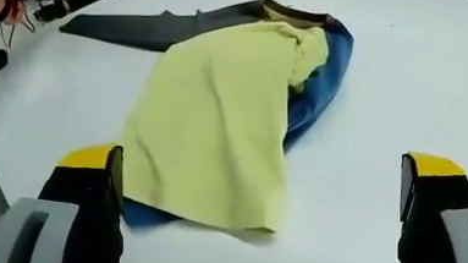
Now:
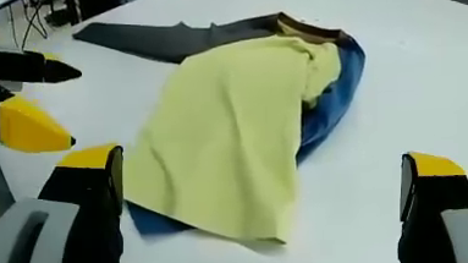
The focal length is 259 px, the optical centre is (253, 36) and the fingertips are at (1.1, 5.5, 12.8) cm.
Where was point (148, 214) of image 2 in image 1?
[136, 206]
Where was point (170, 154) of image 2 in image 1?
[155, 143]
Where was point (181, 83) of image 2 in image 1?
[166, 71]
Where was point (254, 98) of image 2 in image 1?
[240, 84]
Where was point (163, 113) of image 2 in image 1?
[148, 102]
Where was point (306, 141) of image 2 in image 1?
[293, 126]
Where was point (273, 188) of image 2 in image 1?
[260, 176]
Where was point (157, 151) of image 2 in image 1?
[142, 140]
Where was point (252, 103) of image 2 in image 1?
[238, 89]
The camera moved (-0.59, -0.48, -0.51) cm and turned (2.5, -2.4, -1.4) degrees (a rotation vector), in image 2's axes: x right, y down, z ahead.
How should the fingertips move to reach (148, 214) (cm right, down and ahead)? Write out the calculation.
In image 1: (136, 206)
Lens distortion: too large to triangulate
Depth ≈ 17.0 cm
Right of the camera ≈ -9.0 cm
Down from the camera ≈ 15.3 cm
From the fingertips = (right, down, depth) − fingertips = (-9.0, 15.3, 17.0) − (1.1, 5.5, 12.8) = (-10.1, 9.8, 4.2) cm
If I closed now, would that point be between the fingertips? no
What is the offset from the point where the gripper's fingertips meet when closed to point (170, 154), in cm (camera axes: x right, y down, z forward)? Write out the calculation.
In image 1: (155, 143)
Lens distortion: too large to triangulate
Depth ≈ 22.4 cm
Right of the camera ≈ -8.1 cm
Down from the camera ≈ 11.5 cm
From the fingertips = (right, down, depth) − fingertips = (-8.1, 11.5, 22.4) − (1.1, 5.5, 12.8) = (-9.2, 6.0, 9.6) cm
If I closed now, would that point be between the fingertips? no
